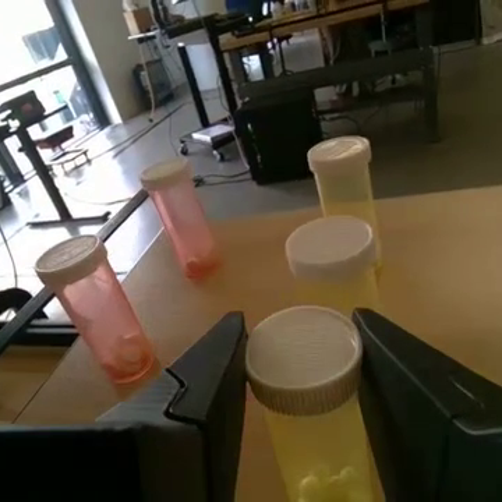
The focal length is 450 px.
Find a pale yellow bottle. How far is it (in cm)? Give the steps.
Pixel: (329, 246)
Opposite edges: (291, 268), (376, 263)
Size in the image = √((376 − 291)² + (268 − 263)²) = 85 px
Actual size ≈ 2.4 cm
Depth = focal length × actual size / size in the image = 450 × 2.4 / 85 = 12.7 cm
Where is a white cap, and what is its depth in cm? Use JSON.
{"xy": [304, 343], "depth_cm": 9.6}
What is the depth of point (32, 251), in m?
2.887
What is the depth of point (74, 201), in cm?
340.8
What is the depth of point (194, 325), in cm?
22.0
